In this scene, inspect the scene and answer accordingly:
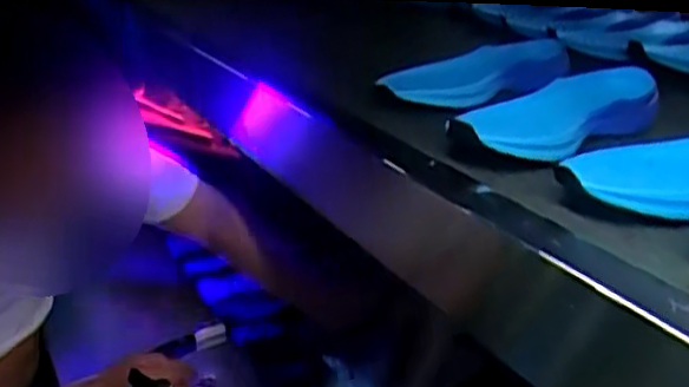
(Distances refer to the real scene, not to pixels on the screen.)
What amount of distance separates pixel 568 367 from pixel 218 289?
0.780m

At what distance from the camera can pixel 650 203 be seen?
50.5cm

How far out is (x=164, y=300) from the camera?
3.837 ft

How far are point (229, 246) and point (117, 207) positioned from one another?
197 mm

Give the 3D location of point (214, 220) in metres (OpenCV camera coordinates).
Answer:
(-0.180, 0.037, 1.022)

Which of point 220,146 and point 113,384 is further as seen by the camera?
point 220,146

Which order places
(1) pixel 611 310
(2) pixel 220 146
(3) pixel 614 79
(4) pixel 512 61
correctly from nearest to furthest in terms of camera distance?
(1) pixel 611 310 → (3) pixel 614 79 → (4) pixel 512 61 → (2) pixel 220 146

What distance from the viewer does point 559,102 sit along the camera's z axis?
0.666 metres

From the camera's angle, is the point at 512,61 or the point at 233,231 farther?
the point at 233,231

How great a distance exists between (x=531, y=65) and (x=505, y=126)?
194 mm

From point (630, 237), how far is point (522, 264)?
8.8 centimetres

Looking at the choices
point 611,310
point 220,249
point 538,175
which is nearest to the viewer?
point 611,310

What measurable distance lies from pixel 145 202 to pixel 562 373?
2.486 feet

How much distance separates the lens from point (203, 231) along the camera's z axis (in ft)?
3.549

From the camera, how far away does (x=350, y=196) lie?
1.143 meters

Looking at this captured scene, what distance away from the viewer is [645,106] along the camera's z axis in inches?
27.18

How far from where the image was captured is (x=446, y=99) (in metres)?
0.732

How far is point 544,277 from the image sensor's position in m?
0.530

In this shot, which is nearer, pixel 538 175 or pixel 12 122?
pixel 538 175

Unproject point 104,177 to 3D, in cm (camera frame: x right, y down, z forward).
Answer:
(-35.3, -2.3, 108.7)

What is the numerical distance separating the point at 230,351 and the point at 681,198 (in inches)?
26.96

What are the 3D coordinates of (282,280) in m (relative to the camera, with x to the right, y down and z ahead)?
(-0.097, 0.136, 1.157)

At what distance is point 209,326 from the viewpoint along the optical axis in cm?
104.4
